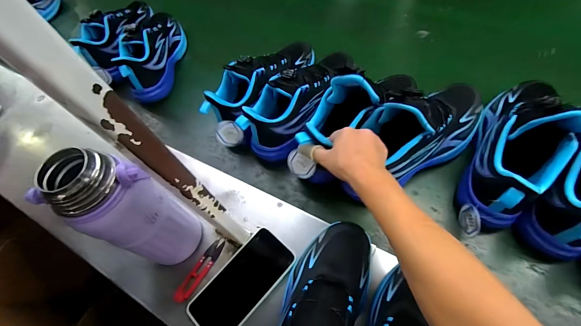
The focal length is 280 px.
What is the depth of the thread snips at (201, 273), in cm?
42.9
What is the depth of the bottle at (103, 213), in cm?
35.6
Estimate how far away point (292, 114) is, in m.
0.470
